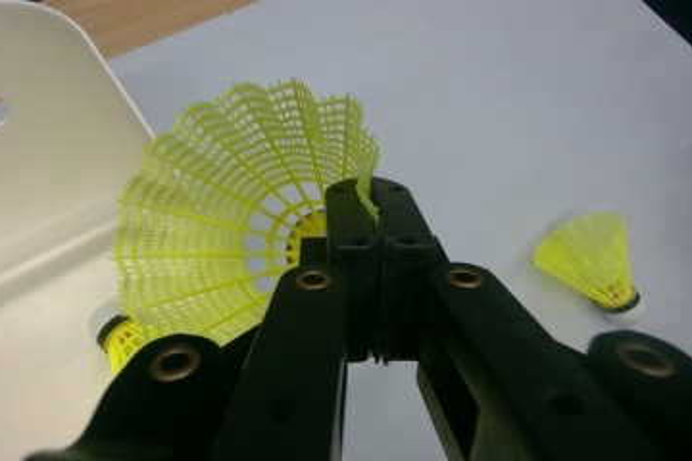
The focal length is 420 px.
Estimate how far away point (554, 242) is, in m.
0.324
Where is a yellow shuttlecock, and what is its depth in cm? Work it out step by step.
Pixel: (596, 229)
Edge pixels: (582, 291), (625, 230)
Apparent size = √((625 − 582)² + (291 − 230)²) = 75 px
True size ≈ 5.1 cm
Distance from the camera = focal length × true size / apparent size = 420 × 5.1 / 75 = 28.6 cm
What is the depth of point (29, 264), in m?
0.265
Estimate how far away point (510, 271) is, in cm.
31.9
